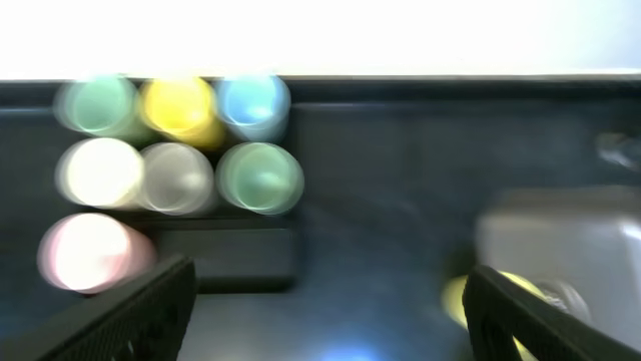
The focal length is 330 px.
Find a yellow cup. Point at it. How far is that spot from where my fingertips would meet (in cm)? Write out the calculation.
Where the fingertips would meet: at (314, 301), depth: about 9.6 cm
Yellow cup: at (178, 100), depth: about 36.7 cm
Ahead = object depth - fingertip depth = 36.7 - 9.6 = 27.1 cm
Right of the fingertips: about -15.3 cm
Down from the fingertips: about -12.7 cm
Total distance = sqrt(ahead^2 + right^2 + down^2) = sqrt(27.1^2 + (-15.3)^2 + (-12.7)^2) = 33.6 cm
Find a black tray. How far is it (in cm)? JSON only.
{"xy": [411, 148], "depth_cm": 46.2}
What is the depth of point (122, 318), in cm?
7.2
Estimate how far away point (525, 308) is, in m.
0.064
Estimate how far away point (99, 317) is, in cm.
6.5
